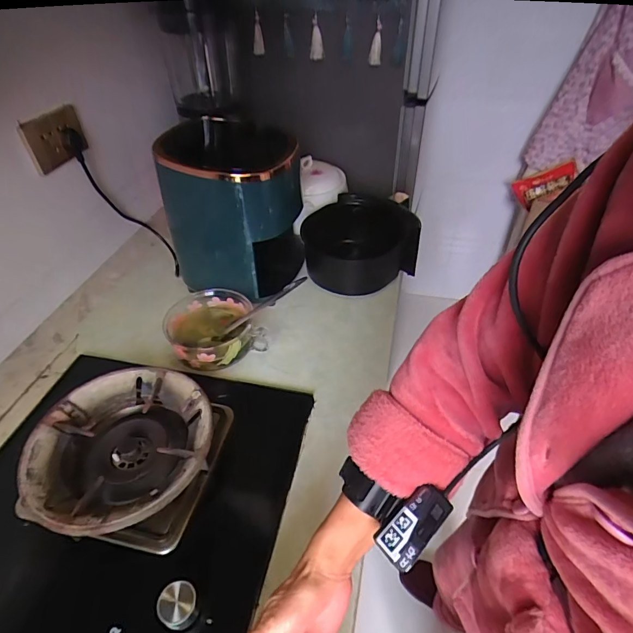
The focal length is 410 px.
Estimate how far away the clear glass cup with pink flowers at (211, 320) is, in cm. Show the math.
Endpoints: (169, 342), (254, 305)
Actual size ≈ 16.4 cm
Size in the image = √((254 - 169)² + (342 - 305)²) = 93 px
Distance = focal length × actual size / size in the image = 410 × 16.4 / 93 = 72.3 cm
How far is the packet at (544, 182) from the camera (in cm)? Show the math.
Endpoints: (515, 199), (575, 162)
Actual size ≈ 25.0 cm
Size in the image = √((575 - 515)² + (199 - 162)²) = 70 px
Distance = focal length × actual size / size in the image = 410 × 25.0 / 70 = 146.4 cm
